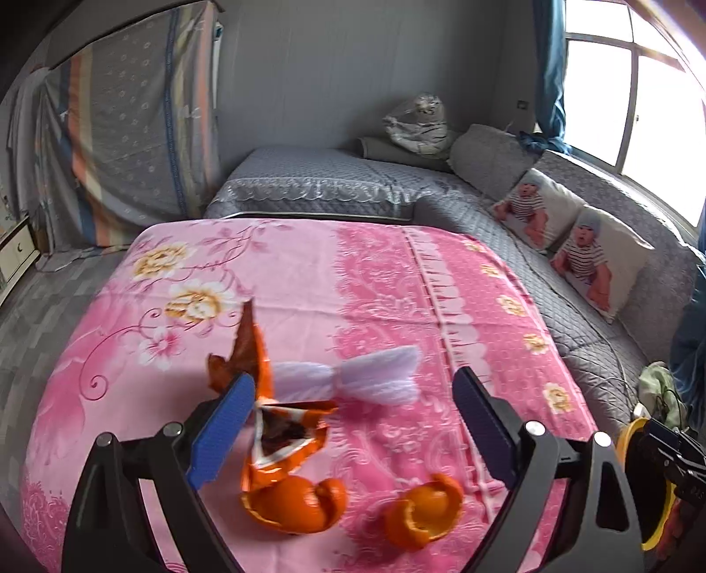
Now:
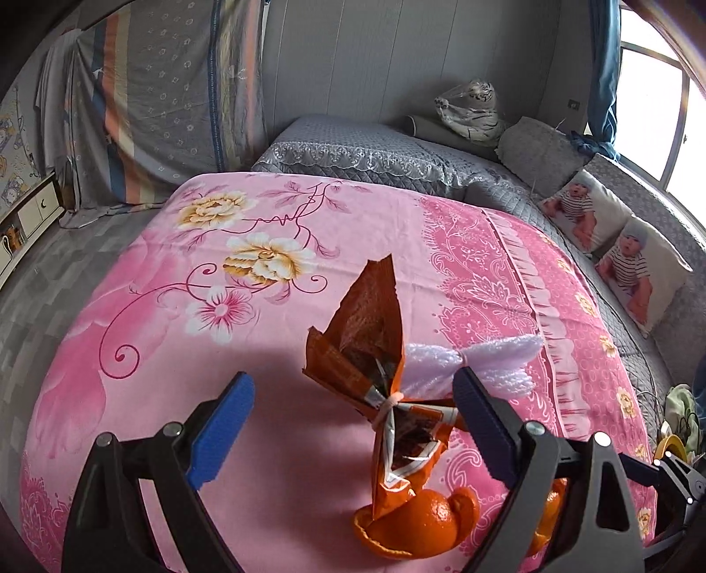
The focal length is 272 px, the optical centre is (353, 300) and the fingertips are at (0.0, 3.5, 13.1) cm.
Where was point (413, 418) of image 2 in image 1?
[283, 419]
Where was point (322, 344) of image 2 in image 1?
[216, 365]
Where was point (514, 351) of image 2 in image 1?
[387, 362]
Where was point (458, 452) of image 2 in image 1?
[344, 451]
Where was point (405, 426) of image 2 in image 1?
[280, 426]
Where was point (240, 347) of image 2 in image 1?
[176, 372]
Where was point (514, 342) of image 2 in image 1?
[385, 355]
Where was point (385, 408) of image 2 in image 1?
[254, 409]
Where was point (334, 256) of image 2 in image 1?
[250, 294]
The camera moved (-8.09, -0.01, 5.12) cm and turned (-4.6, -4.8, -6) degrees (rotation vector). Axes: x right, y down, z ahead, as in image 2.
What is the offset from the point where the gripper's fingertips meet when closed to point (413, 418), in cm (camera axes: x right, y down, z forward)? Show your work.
In image 1: (283, 419)
Lens distortion: too large to triangulate
Estimated depth ≈ 14.4 cm
Right of the camera ≈ 3.5 cm
Down from the camera ≈ 6.9 cm
Offset = (right, down, depth) − fingertips = (3.5, 6.9, 14.4) − (0.0, 3.5, 13.1) = (3.5, 3.4, 1.3) cm
Is that point where the fingertips would close? no
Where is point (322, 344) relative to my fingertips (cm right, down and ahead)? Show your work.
In image 1: (216, 365)
Lens distortion: too large to triangulate
Estimated depth ≈ 15.7 cm
Right of the camera = (x − centre x) × depth ÷ focal length = (322 − 353) × 15.7 ÷ 272 = -1.8 cm
Down from the camera = (y − centre y) × depth ÷ focal length = (344 − 300) × 15.7 ÷ 272 = 2.5 cm
Offset = (right, down, depth) − fingertips = (-1.8, 2.5, 15.7) − (0.0, 3.5, 13.1) = (-1.8, -1.0, 2.6) cm
Is that point where the fingertips would close? no
